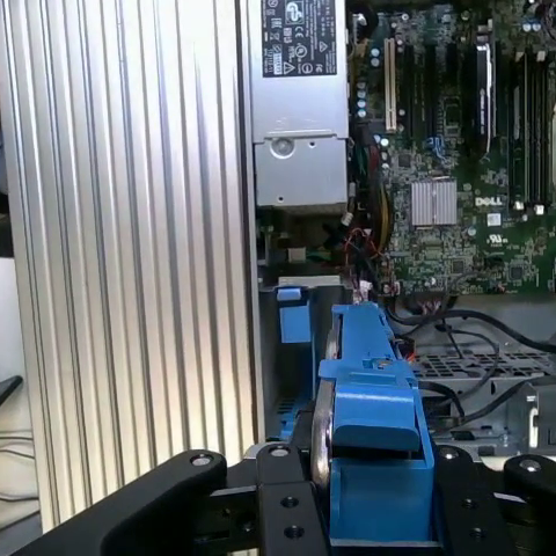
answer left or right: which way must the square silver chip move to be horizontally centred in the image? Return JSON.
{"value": "left"}
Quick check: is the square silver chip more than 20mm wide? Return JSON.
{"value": true}
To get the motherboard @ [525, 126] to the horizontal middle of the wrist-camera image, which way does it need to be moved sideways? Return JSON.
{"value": "left"}
